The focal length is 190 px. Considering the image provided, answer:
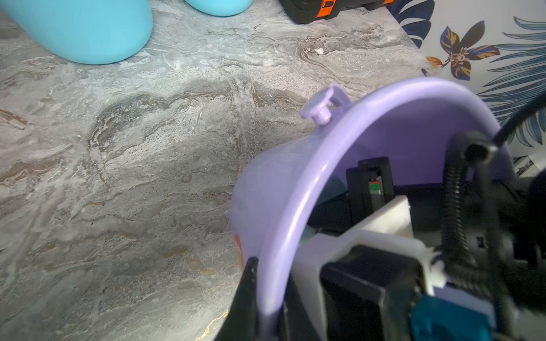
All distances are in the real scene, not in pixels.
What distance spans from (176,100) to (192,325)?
27.4 centimetres

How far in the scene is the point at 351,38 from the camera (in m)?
0.427

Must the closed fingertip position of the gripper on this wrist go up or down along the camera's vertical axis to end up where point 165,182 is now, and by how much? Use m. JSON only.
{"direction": "up", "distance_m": 0.025}

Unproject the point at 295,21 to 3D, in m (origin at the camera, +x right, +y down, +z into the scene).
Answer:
(0.054, -0.270, 0.393)

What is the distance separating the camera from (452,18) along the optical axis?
46.9 centimetres

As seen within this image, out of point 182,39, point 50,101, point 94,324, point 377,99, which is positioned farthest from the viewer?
point 182,39

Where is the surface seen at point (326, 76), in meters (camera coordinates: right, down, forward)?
(0.110, -0.157, 0.374)

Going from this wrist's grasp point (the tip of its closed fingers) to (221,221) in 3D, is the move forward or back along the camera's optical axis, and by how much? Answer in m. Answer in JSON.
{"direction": "forward", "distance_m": 0.156}

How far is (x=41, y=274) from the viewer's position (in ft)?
0.674

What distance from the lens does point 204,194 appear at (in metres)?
0.258

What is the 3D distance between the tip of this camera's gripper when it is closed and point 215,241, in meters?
0.169

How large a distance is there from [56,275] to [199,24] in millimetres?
387

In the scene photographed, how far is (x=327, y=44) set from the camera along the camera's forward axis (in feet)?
1.321

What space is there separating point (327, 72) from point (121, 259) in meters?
0.422

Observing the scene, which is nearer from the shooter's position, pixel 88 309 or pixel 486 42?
pixel 88 309

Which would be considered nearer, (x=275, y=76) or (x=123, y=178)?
(x=123, y=178)

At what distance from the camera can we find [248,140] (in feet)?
0.972

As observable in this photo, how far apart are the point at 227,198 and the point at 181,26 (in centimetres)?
29.2

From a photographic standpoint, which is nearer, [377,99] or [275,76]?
[377,99]

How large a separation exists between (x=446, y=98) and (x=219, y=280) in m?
0.258

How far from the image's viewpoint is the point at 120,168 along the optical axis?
0.808 feet

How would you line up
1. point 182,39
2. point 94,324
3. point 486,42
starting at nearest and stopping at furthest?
point 94,324 < point 182,39 < point 486,42

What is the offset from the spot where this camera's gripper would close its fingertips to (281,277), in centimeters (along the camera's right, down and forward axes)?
(0.4, -1.4, -3.1)

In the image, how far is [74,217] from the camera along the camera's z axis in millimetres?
224

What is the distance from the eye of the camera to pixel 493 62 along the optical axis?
43.5 cm

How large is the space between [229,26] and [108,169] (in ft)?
0.989

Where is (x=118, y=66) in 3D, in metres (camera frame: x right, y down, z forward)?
(-0.225, -0.134, 0.285)
